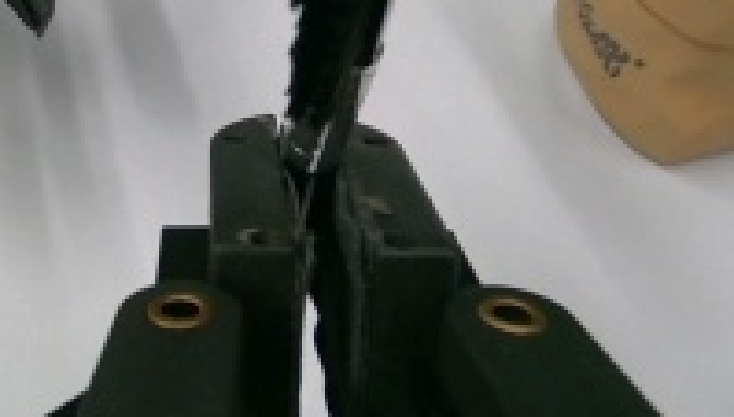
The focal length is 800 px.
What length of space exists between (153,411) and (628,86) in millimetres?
223

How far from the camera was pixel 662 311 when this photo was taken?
250 mm

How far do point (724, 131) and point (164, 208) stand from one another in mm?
176

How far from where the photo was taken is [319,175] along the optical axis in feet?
0.32

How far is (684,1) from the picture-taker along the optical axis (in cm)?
22.0

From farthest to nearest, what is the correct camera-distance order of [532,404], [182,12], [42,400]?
[182,12] → [42,400] → [532,404]

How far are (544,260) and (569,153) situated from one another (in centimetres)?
4.0

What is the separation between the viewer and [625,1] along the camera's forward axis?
240 millimetres

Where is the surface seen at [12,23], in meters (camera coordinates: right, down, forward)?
(-0.152, -0.079, 0.320)

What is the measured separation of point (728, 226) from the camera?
10.35 inches

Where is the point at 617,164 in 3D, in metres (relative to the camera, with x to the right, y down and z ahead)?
(0.078, -0.015, 0.274)

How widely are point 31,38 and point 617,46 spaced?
22.5 centimetres

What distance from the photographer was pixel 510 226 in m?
0.27

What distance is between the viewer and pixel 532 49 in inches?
11.77

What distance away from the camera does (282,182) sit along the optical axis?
0.310 feet

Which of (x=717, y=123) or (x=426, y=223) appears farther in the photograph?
(x=717, y=123)

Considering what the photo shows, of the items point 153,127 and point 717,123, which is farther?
point 153,127

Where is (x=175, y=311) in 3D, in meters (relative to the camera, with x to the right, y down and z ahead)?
(-0.018, 0.010, 0.075)

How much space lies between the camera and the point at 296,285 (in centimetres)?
8.2

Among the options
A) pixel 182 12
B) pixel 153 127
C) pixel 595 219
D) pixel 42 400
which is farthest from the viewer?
pixel 182 12

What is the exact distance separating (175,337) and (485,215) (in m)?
0.20

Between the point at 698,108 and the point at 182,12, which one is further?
the point at 182,12

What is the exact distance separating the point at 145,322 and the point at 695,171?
23.6cm
